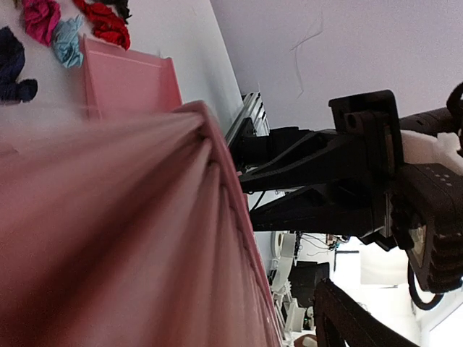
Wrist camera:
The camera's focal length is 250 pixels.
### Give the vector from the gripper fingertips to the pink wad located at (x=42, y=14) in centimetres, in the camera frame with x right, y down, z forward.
(-15.4, -18.4, 4.6)

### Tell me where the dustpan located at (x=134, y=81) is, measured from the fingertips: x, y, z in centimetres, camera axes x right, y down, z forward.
(-10.6, -15.6, 17.2)

